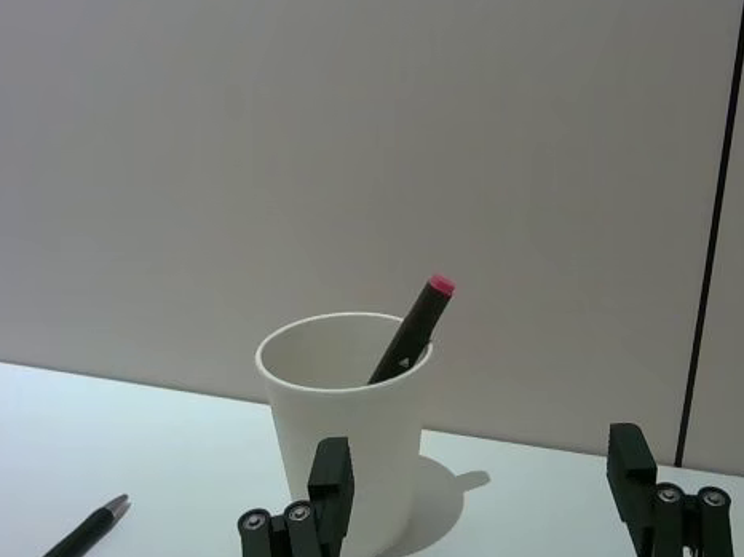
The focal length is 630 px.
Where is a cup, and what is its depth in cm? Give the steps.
Position in the image: (315, 363)
Opposite edges: (332, 313), (394, 541)
Size in pixels = sqrt((394 - 332)**2 + (541 - 313)**2) = 236 px
Physical size ~ 12.9 cm
Distance from the camera = focal length * physical size / size in pixels = 630 * 12.9 / 236 = 34.4 cm
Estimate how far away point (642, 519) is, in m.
0.139
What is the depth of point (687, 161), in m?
0.348
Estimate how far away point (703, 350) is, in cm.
38.0
